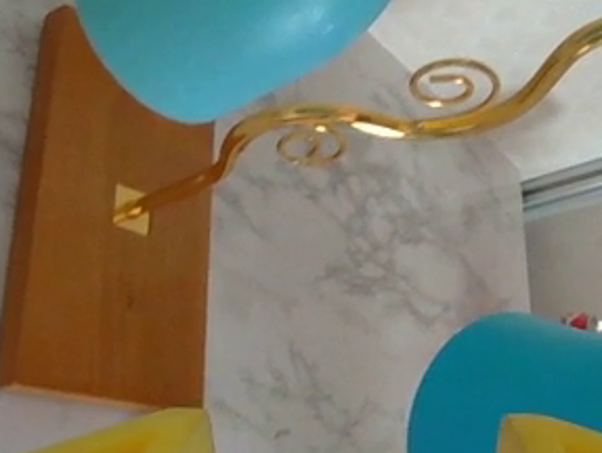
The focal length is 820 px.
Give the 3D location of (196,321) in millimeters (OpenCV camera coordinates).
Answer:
(-60, 55, 483)

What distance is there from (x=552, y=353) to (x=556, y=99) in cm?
64.6

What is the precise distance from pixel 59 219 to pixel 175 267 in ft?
0.26

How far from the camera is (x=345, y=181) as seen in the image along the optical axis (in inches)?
26.89

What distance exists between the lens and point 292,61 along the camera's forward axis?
0.25m

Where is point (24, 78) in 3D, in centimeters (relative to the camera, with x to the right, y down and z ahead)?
(-15.0, -8.1, 45.3)

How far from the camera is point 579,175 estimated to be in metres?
0.98

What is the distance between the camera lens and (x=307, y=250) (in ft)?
2.03

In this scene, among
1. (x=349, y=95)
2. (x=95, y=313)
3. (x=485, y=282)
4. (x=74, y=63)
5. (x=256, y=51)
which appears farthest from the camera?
(x=485, y=282)

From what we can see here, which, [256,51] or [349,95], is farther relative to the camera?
[349,95]

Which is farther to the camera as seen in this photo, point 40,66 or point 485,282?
point 485,282

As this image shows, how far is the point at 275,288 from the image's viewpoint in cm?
57.8

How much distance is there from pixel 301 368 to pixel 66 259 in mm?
213

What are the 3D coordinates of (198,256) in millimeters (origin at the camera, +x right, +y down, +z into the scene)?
(-60, 18, 495)

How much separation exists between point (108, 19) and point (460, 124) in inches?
6.67

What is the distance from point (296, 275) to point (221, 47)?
14.49 inches

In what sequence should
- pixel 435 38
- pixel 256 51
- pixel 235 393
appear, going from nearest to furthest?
pixel 256 51 → pixel 235 393 → pixel 435 38

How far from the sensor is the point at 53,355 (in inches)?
15.91

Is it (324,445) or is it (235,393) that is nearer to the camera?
(235,393)

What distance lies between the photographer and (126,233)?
458 millimetres

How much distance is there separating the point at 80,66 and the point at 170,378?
18.0 centimetres

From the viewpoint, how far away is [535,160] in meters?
0.98

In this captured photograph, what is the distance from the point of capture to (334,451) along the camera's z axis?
0.59 m
